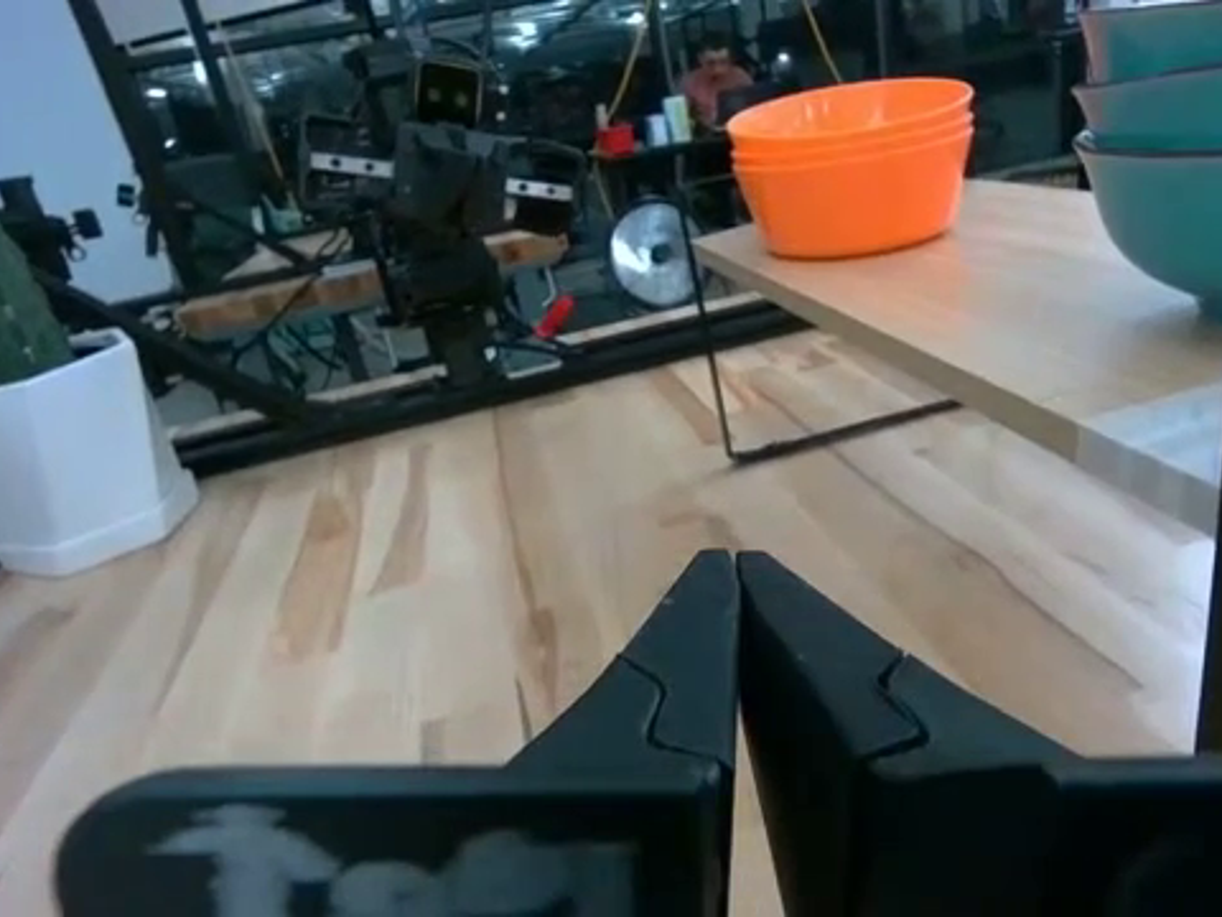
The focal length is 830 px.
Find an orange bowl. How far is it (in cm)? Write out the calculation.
Position in the image: (864, 205)
Endpoints: (756, 219), (960, 184)
Span in the image = sqrt((960 - 756)**2 + (219 - 184)**2) = 207 px
True span ~ 9.8 cm
Depth = focal length * true span / span in the image = 830 * 9.8 / 207 = 39.3 cm
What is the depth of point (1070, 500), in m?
0.441
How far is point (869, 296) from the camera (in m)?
0.333
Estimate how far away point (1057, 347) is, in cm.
24.9
